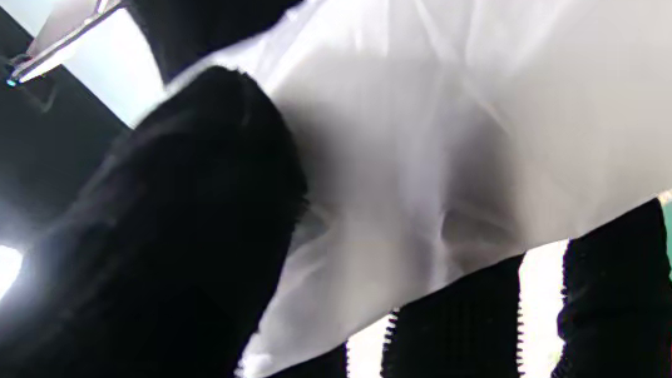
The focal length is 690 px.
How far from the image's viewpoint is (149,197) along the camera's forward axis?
75mm

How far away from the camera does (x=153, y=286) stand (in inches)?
2.74

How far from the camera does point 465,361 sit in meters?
0.114

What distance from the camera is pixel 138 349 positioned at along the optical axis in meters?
0.066

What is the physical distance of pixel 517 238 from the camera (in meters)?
0.104

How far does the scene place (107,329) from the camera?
0.215 feet

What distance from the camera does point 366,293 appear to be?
0.110m
